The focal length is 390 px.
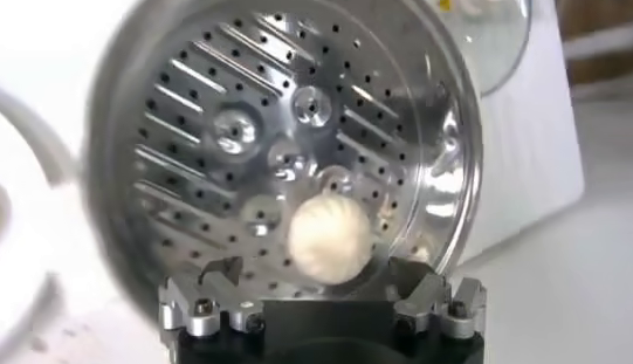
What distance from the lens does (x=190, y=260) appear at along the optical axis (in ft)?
1.021

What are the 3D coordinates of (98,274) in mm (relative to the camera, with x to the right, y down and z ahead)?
(-239, 101, 414)

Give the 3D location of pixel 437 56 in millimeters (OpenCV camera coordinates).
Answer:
(100, -105, 327)

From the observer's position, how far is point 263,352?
13.5 centimetres

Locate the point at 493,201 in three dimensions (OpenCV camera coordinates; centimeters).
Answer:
(28.9, 3.2, 64.8)

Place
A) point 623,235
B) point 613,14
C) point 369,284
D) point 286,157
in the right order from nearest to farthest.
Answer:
point 286,157
point 369,284
point 623,235
point 613,14

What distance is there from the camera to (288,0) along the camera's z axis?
1.052 ft

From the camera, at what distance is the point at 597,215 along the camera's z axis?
26.73 inches

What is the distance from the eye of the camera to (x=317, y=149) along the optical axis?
348mm

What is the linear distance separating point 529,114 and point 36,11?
0.710m

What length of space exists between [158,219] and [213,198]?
0.045 meters

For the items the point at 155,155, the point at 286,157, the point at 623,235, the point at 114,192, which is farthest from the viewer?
the point at 623,235

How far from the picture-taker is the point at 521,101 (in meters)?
0.659

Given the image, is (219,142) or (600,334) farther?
(600,334)

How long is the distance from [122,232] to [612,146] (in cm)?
116.6

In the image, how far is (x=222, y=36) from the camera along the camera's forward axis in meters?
0.306

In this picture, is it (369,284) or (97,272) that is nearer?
(369,284)

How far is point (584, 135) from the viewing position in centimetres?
116.1

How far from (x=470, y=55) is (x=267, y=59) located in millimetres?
410

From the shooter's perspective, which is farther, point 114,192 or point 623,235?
point 623,235

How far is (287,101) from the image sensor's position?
1.089 feet

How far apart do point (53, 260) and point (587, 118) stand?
1.494 meters

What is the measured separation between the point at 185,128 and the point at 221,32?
82 millimetres
